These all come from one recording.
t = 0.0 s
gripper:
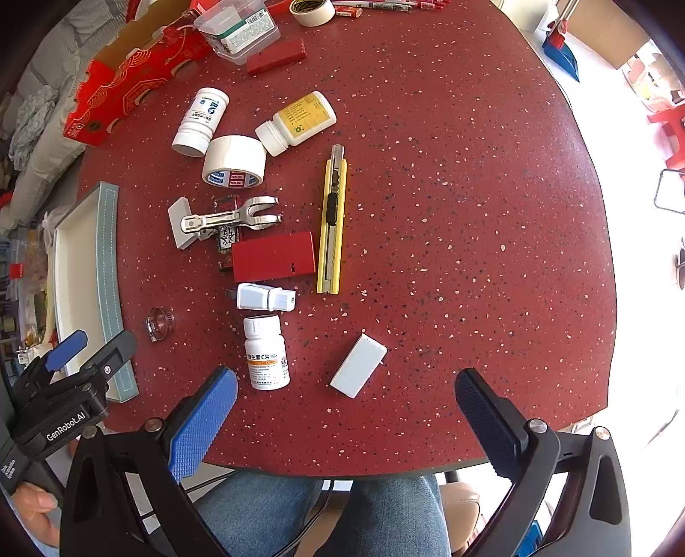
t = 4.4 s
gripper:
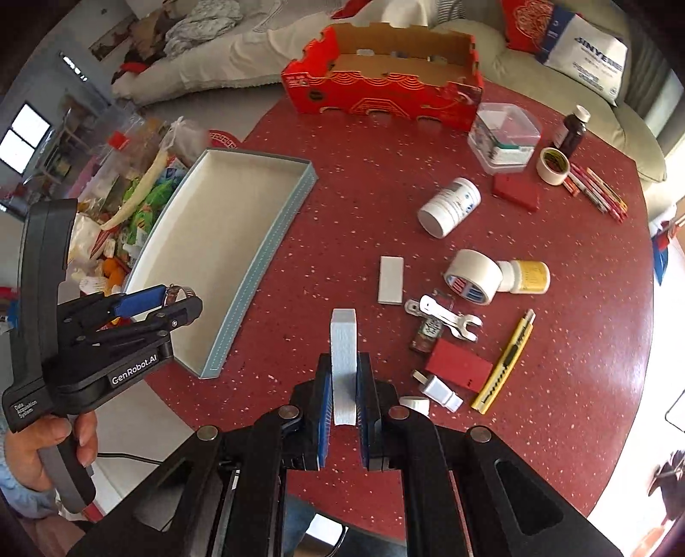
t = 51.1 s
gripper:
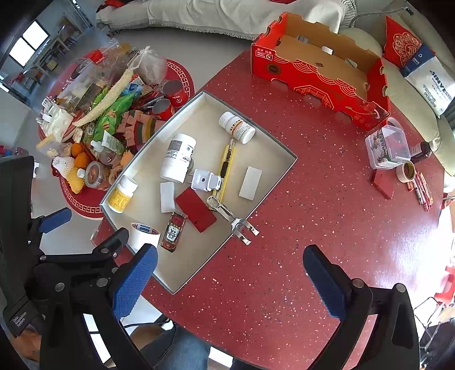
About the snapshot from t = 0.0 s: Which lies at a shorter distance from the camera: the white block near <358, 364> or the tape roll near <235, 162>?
The tape roll, I think.
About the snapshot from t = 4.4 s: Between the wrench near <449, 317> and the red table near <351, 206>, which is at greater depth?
Looks like the red table.
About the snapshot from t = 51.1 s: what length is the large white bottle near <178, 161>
Best guess, 2.8 inches.
